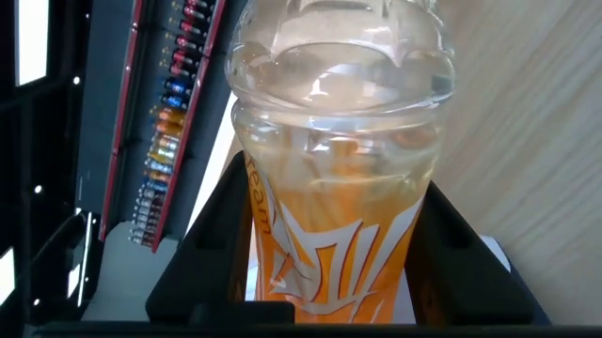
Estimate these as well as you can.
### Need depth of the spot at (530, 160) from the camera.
approximately 202 mm

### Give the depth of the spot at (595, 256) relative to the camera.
approximately 157 mm

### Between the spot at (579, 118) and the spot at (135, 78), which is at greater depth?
the spot at (135, 78)

